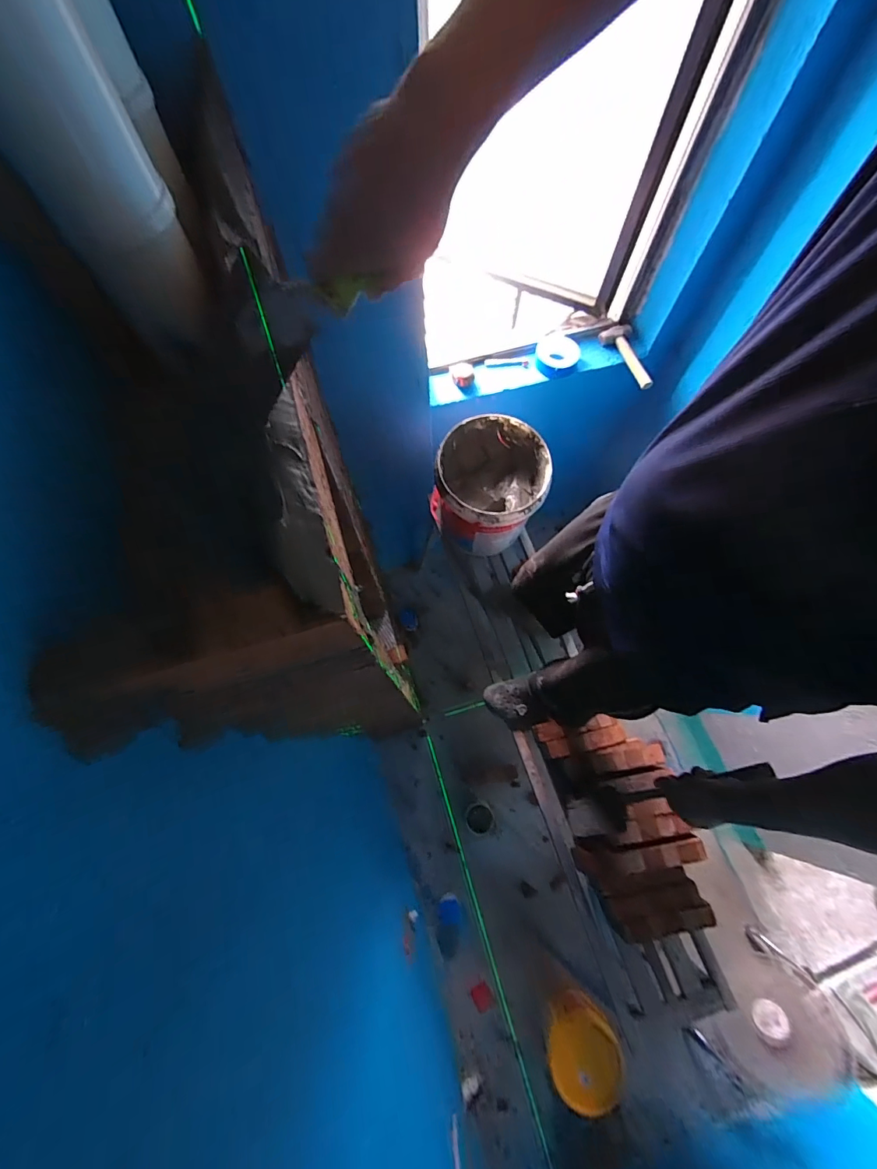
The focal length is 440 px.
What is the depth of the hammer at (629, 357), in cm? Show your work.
Opposite edges: (612, 325), (641, 389)
Actual size across the line of sight ≈ 23.2 cm
Size in pixels = √((641 - 612)² + (389 - 325)²) = 70 px
Depth = focal length × actual size / size in pixels = 440 × 23.2 / 70 = 145.8 cm
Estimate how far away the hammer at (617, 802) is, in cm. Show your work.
Opposite edges: (577, 832), (769, 764)
Actual size across the line of sight ≈ 31.0 cm
Size in pixels = √((769 - 577)² + (832 - 764)²) = 204 px
Depth = focal length × actual size / size in pixels = 440 × 31.0 / 204 = 66.9 cm
